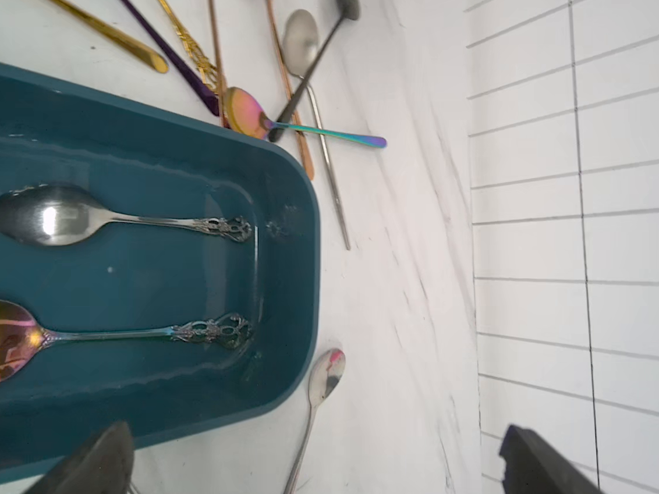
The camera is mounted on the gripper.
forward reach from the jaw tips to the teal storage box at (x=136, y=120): 151 mm
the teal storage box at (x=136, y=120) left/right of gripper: Left
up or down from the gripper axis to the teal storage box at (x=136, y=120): Up
